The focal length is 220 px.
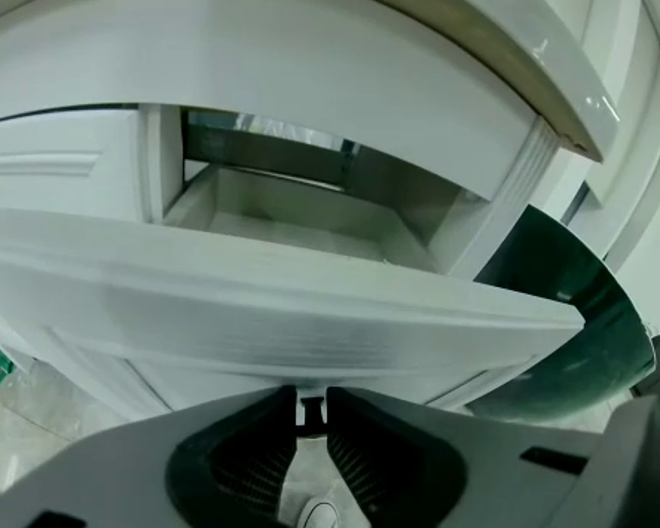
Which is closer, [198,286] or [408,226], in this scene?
[198,286]

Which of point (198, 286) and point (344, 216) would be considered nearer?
point (198, 286)

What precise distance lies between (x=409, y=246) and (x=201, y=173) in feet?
0.836

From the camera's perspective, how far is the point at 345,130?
0.143m

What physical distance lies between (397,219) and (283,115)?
0.706ft

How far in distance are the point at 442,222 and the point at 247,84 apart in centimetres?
23.8

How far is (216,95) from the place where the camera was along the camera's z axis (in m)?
0.113

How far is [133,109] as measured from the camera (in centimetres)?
10.3

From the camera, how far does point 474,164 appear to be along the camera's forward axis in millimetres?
167

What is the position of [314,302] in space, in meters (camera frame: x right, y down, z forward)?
(-0.005, 0.012, 0.067)

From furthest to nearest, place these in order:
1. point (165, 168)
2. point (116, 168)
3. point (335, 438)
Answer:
point (165, 168) > point (116, 168) > point (335, 438)

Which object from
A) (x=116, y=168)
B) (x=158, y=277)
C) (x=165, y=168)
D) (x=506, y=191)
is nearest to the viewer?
(x=158, y=277)

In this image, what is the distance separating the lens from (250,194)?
269 mm

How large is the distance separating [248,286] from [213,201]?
0.226 meters

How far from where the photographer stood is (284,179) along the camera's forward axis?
269 mm

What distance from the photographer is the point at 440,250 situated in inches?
10.06

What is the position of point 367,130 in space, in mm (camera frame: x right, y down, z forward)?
(27, -93, 144)

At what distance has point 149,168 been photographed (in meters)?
0.135

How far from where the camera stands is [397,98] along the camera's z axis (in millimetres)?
132

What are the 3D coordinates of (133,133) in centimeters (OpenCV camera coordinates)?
(-13.2, -9.4, 10.9)

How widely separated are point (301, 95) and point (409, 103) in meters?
0.073

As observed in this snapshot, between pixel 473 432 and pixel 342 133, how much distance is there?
171 millimetres

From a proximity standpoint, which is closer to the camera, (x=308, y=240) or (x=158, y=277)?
(x=158, y=277)
